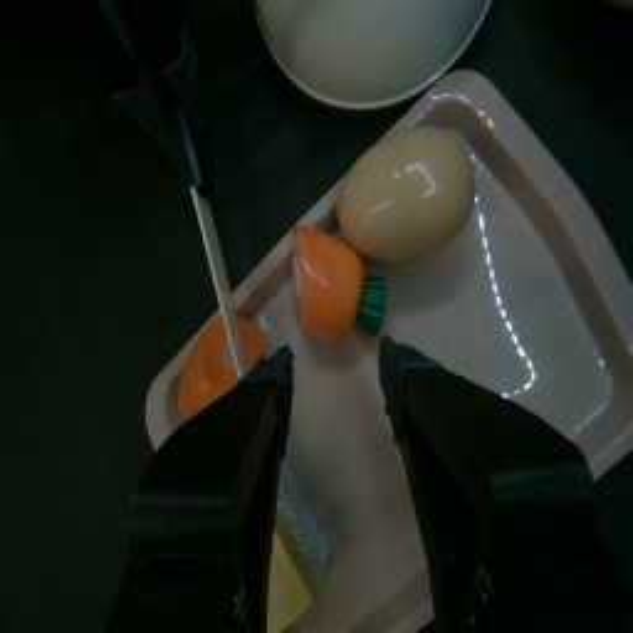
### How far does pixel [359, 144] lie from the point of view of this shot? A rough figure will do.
It's 20 cm away.

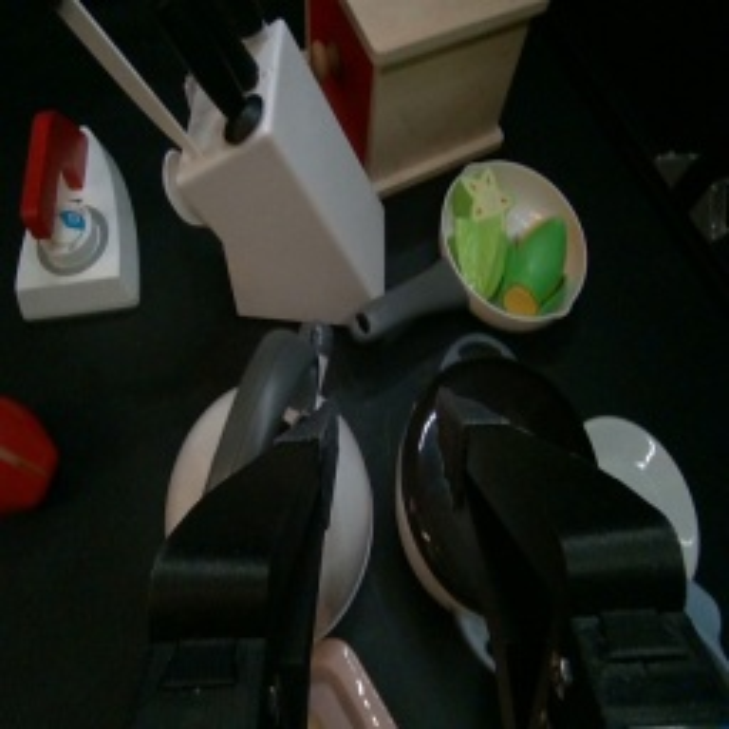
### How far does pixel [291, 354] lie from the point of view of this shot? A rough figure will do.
It's 20 cm away.

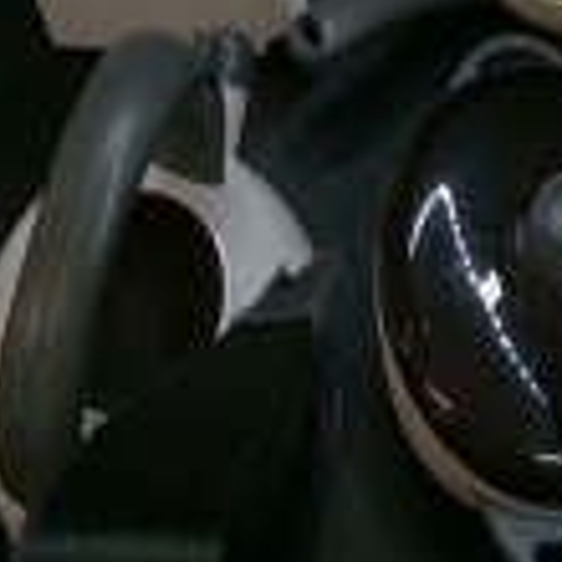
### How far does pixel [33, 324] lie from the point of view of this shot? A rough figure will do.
It's 19 cm away.

